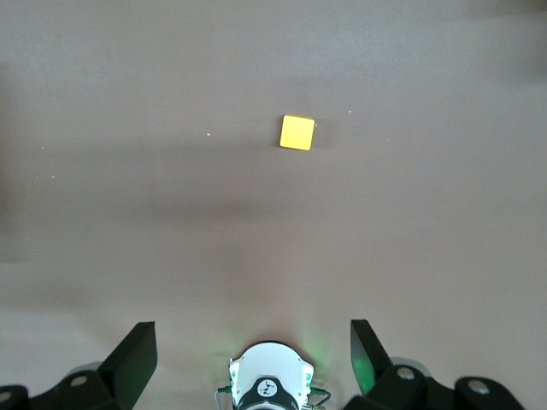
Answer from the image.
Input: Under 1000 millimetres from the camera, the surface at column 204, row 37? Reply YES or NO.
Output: YES.
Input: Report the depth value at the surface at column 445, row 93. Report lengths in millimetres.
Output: Roughly 541 millimetres.
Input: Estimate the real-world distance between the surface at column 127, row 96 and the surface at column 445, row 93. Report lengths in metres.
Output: Roughly 0.537 metres.
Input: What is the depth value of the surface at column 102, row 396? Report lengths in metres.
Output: Roughly 0.093 metres.
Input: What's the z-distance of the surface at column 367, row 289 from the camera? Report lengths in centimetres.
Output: Roughly 66.9 centimetres.
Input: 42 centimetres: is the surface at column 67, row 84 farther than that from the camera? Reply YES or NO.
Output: YES.
